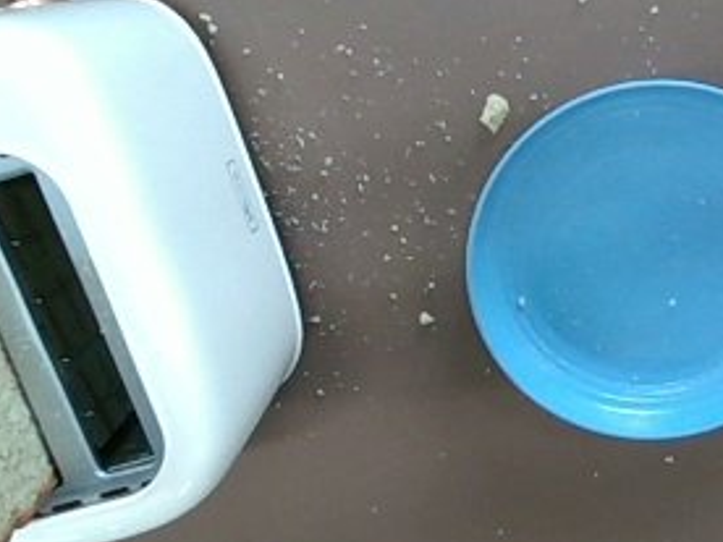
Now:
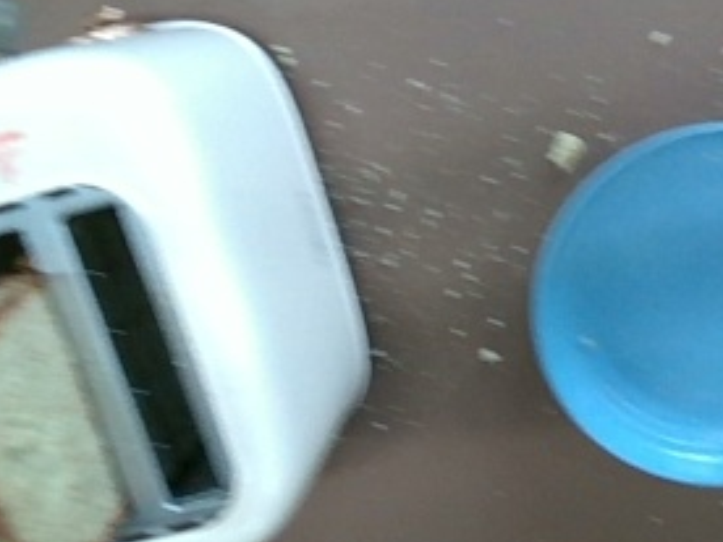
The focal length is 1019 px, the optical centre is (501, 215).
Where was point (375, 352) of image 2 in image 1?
[309, 317]
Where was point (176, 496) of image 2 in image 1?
[106, 463]
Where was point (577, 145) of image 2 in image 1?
[504, 106]
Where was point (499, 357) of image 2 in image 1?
[435, 319]
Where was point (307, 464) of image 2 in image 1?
[239, 428]
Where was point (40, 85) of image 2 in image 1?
out of view
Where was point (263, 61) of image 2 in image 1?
[185, 29]
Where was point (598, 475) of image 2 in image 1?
[538, 433]
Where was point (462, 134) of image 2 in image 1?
[391, 98]
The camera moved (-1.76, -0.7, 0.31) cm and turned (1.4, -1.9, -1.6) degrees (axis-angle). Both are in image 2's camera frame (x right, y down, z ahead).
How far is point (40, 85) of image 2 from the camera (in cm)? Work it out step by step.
In image 1: out of view, so can't triangulate
Estimated depth ≈ 37.6 cm
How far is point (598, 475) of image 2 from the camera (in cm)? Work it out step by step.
In image 1: (538, 433)
Lens distortion: small
With the camera's turn undone = (538, 433) rotated by (-1.4, 1.9, 1.6) degrees = (566, 461)
Disparity in x = 566 - 598 = -32 px
Pixels from centre = 566 - 501 = 65 px
Depth = (focal length * move right - pixels from centre * move ahead) / disparity = (1019 * (-1.76) - 65 * 0.31) / (-32) = (-1793.44 - 20.15) / (-32) = -1813.59 / (-32) = 56.7 cm
